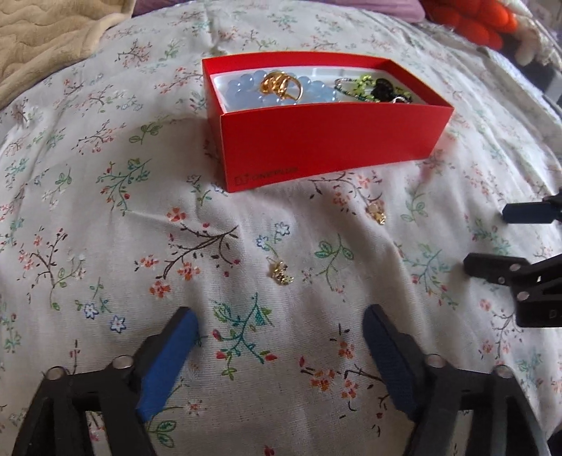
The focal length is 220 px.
How far away does pixel (227, 174) sit from the point where this was shot (mm)?

The distance from the camera to pixel (227, 174) comes out to 146 millimetres.

How far back from the lens is the red box at (326, 140) (mm)?

The distance from the camera to the red box at (326, 140) is 148 millimetres.

Between pixel (425, 379) and pixel (237, 180), what's closest to the camera?

Looking at pixel (425, 379) and pixel (237, 180), the camera sits closer to pixel (425, 379).

Is the gap between the camera and the floral bedspread at (105, 245) smaller than 100 millimetres?

no

What's the distance from my viewpoint to the small gold earring at (281, 275) (mm)?

The estimated depth of the small gold earring at (281, 275) from the camera is 135 millimetres.

What is the direct line distance between the floral bedspread at (105, 245) and the small gold earring at (281, 275) (mm)?

The 3D distance between the floral bedspread at (105, 245) and the small gold earring at (281, 275) comes to 106 millimetres.

Pixel (425, 379) and the red box at (326, 140): distance (mm)?

The distance from pixel (425, 379) to the red box at (326, 140) is 136 millimetres.

Need the farther of pixel (239, 442) and pixel (114, 317) from the camera.

As for pixel (239, 442) and pixel (114, 317), the farther away is pixel (114, 317).

